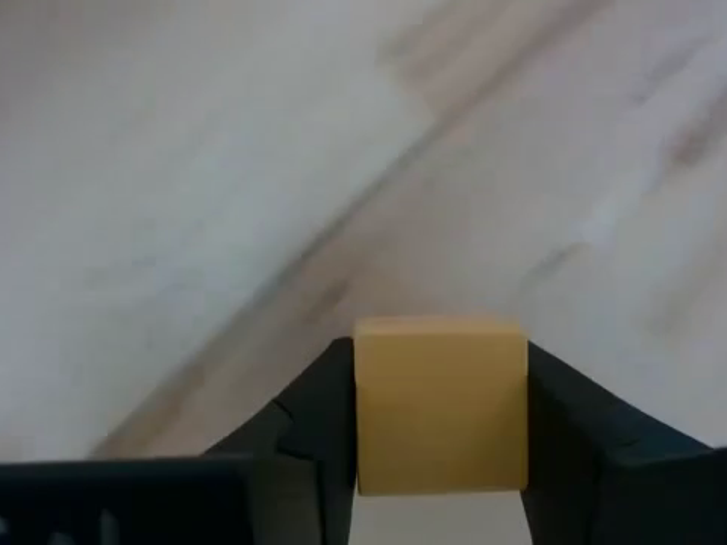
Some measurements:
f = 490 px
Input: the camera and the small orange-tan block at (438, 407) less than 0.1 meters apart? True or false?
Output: true
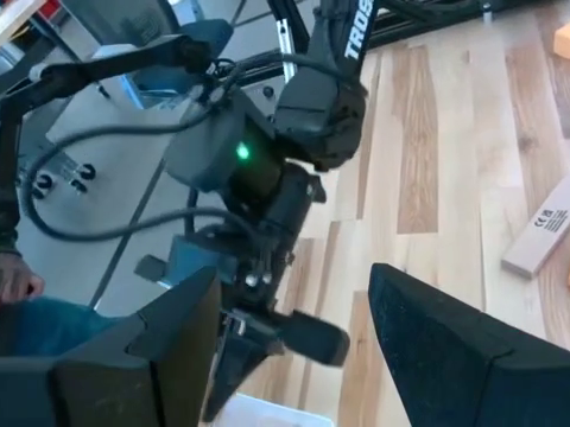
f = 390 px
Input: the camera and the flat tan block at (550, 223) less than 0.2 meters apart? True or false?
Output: false
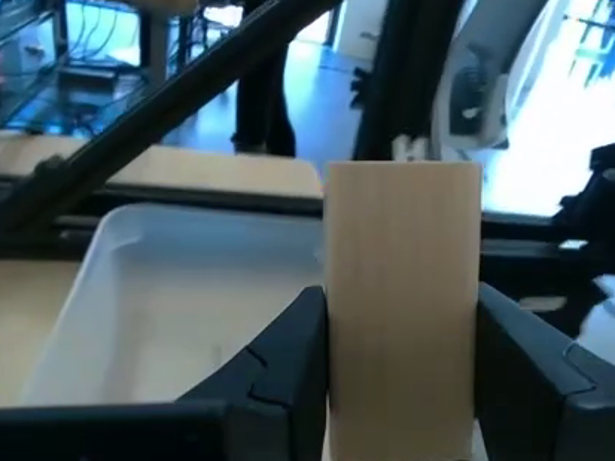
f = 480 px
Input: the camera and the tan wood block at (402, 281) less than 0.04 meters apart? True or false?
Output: false
